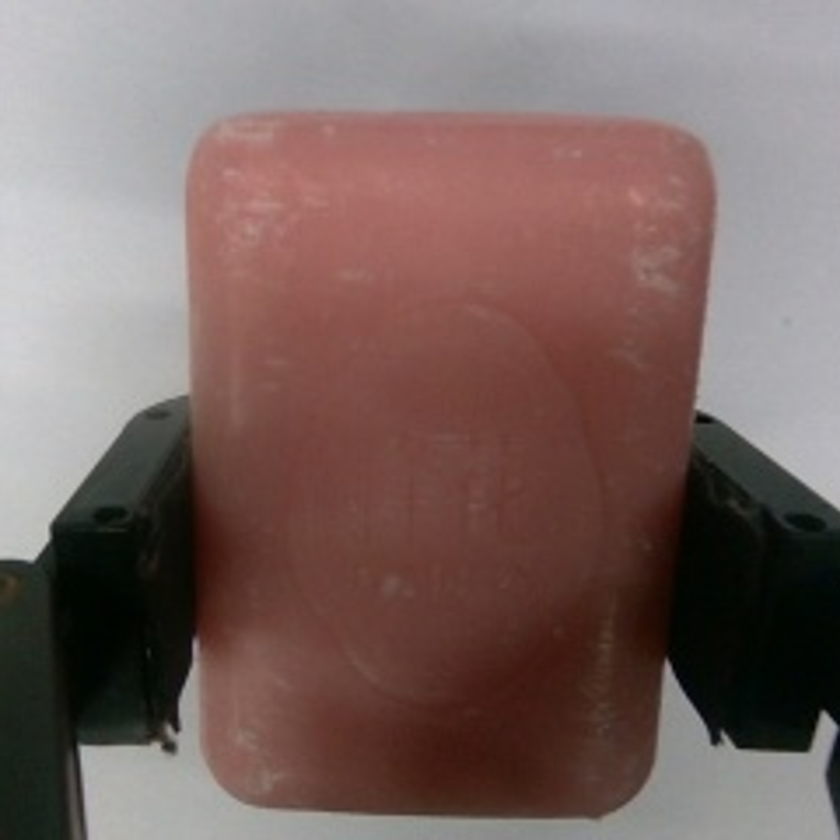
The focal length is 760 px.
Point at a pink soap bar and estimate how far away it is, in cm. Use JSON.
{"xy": [449, 264], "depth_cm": 6.1}
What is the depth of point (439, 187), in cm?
6.0
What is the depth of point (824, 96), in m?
0.171
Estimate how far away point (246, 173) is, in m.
0.061
